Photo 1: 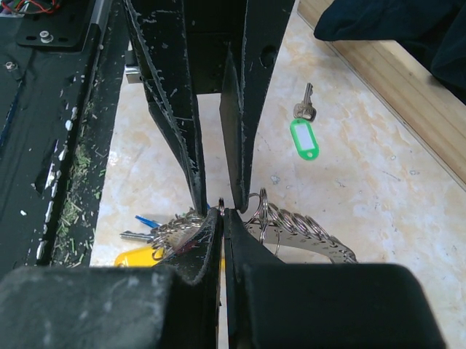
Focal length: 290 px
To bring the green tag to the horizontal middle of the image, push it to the left.
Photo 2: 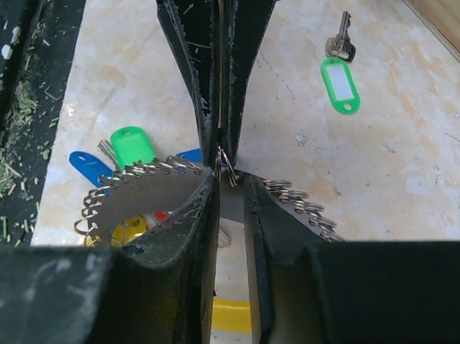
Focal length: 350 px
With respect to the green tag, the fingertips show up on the left side of the frame.
